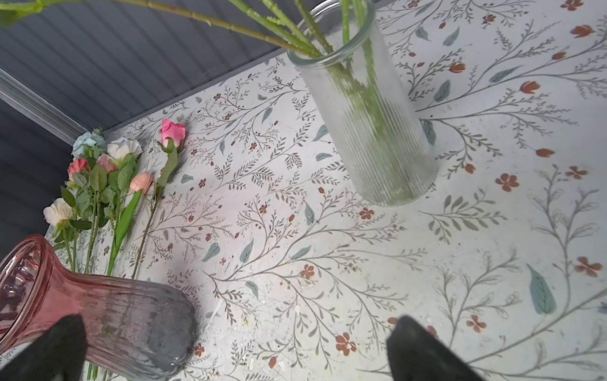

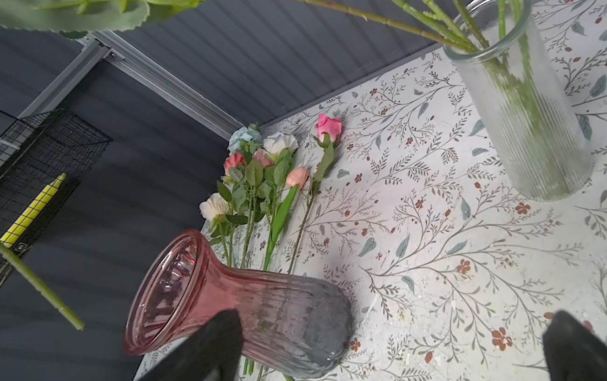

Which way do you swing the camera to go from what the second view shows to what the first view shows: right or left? right
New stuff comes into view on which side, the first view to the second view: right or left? left
